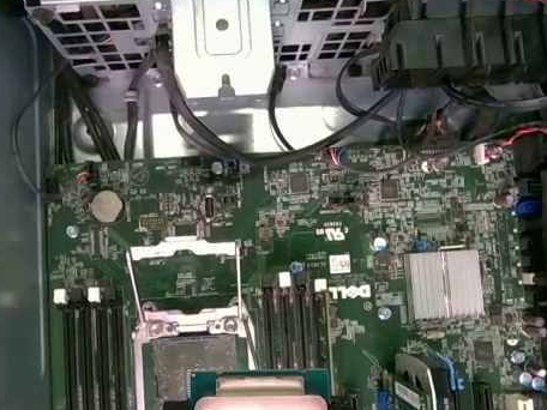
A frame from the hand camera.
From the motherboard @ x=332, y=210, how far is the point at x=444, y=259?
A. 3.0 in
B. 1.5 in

A

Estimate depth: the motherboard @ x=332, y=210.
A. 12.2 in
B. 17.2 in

A

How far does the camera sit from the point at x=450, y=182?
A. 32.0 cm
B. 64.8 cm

A

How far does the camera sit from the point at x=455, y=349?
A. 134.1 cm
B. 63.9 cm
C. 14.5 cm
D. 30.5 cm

D

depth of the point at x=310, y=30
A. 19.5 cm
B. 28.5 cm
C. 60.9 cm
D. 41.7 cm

B

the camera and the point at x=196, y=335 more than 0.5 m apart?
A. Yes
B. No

B

